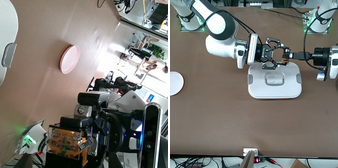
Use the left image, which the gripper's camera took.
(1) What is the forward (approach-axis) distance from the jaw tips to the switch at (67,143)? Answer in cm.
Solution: ~1.1cm
